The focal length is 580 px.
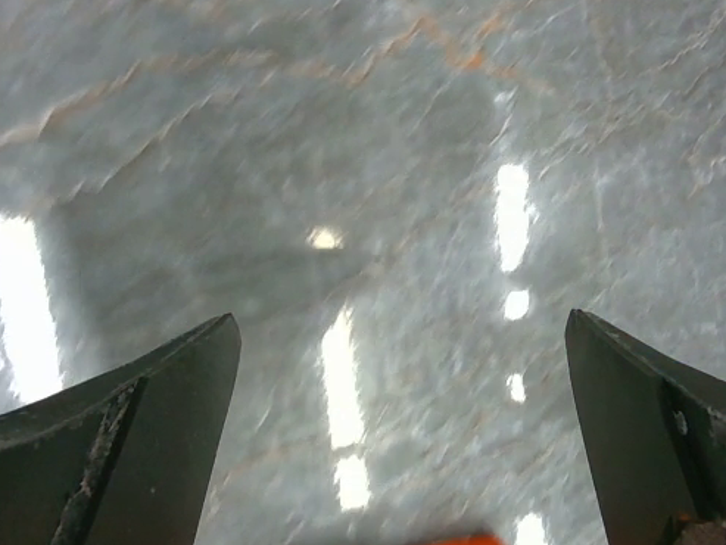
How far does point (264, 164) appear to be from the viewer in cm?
19.7

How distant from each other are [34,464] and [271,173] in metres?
0.139

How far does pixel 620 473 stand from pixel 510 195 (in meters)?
0.142

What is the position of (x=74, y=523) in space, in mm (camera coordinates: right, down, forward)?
(-38, 33, 80)

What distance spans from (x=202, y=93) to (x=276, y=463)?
0.130 m

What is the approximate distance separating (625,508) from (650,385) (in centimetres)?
2.9

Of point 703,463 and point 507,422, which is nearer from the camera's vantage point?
point 703,463

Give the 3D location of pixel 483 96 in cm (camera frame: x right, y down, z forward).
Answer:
(4.8, -7.0, 22.3)

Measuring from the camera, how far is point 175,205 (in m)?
0.189

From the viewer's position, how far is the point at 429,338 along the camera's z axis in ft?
0.746

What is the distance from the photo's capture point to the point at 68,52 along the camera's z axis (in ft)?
0.570

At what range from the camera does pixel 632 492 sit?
104mm

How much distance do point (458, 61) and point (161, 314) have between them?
0.141 m

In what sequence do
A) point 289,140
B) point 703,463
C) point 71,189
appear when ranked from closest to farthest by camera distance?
point 703,463 < point 71,189 < point 289,140

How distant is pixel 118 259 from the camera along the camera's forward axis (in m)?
0.186

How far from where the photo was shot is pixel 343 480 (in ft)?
0.728

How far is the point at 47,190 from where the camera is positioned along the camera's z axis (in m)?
0.177

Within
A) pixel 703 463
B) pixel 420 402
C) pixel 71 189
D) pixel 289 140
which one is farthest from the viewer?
pixel 420 402

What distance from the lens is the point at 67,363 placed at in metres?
0.184

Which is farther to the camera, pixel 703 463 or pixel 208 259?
pixel 208 259

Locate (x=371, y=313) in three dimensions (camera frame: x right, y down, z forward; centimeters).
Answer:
(0.4, 1.5, 21.8)

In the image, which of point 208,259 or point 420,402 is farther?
point 420,402

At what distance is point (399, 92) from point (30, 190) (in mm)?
124
